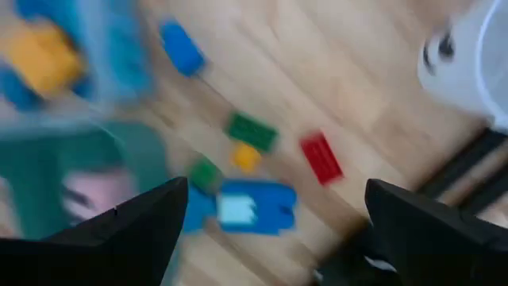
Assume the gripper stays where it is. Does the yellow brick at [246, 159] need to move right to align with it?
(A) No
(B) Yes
B

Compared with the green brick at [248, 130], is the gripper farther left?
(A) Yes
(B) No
B

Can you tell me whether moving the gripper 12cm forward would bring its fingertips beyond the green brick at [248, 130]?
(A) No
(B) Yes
A

